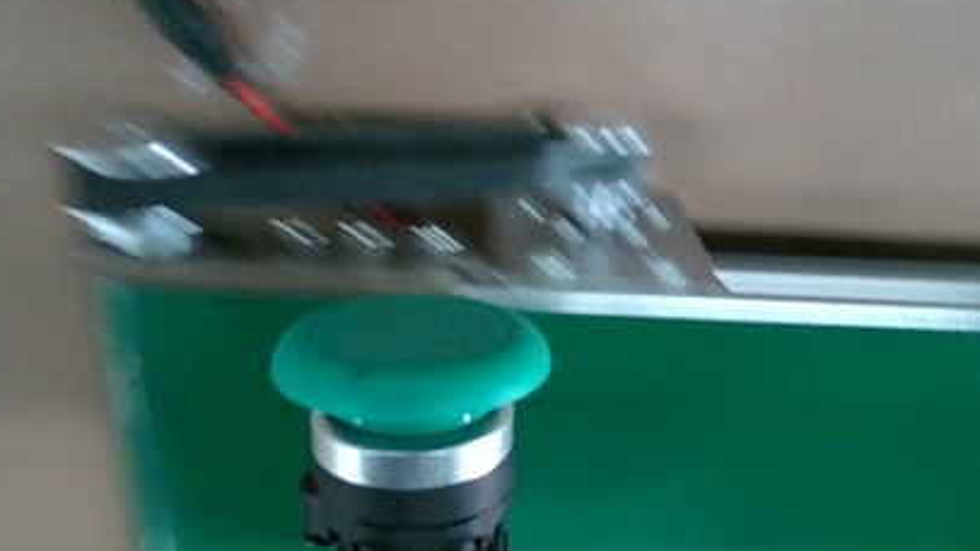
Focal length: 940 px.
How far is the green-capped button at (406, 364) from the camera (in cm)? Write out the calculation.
True span ≈ 3.8 cm
Edges: (271, 364), (549, 364)
Span in pixels = 549 − 271 = 278 px
Distance from the camera = focal length × true span / span in pixels = 940 × 3.8 / 278 = 12.8 cm
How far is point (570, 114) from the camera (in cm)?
24.7
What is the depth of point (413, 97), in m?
0.244
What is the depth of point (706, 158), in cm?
25.2
